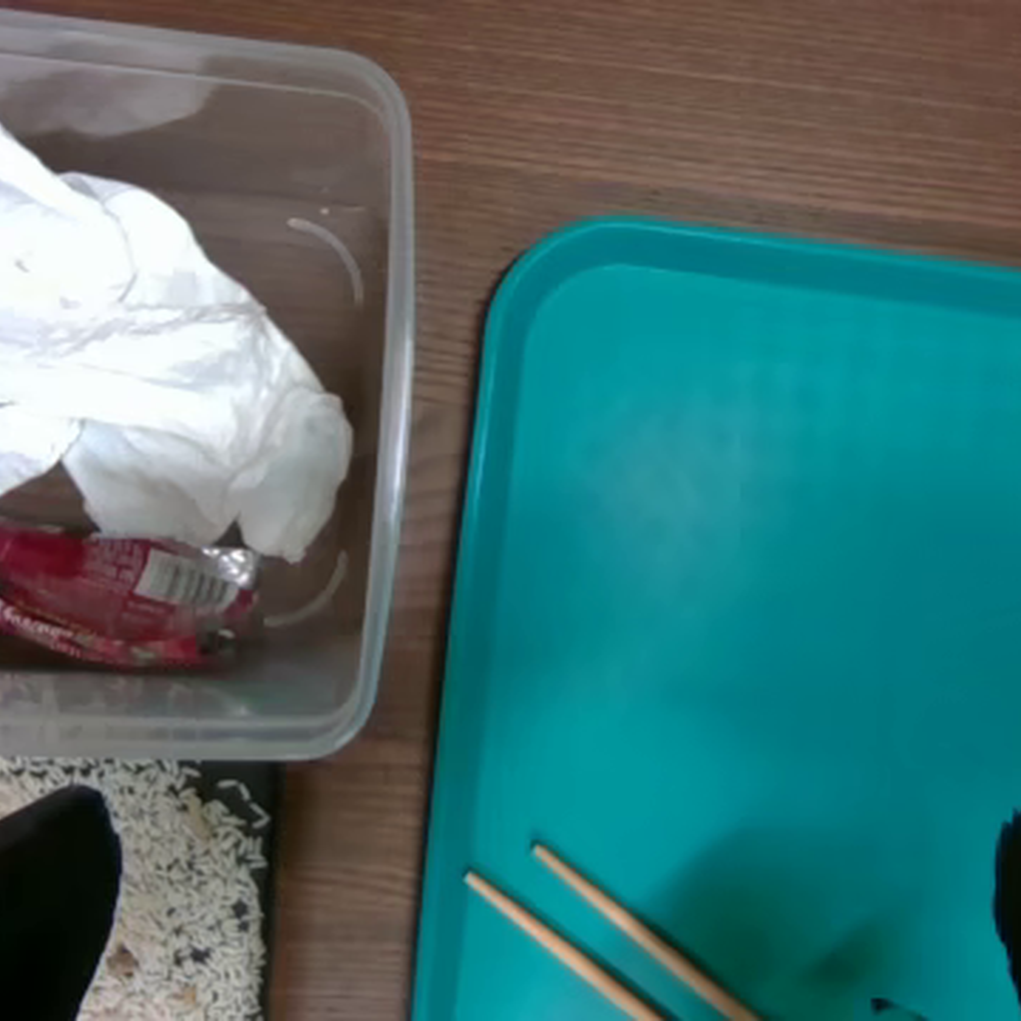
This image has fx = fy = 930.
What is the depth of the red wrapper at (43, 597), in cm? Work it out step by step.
Real span: about 3.8 cm
Endpoints: (36, 643), (55, 531)
Span in the image = sqrt((55 - 36)^2 + (643 - 531)^2) = 114 px
Distance = focal length * real span / span in the image = 930 * 3.8 / 114 = 31.0 cm
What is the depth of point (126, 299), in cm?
30.1
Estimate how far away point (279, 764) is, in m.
0.335
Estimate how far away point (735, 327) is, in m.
0.345
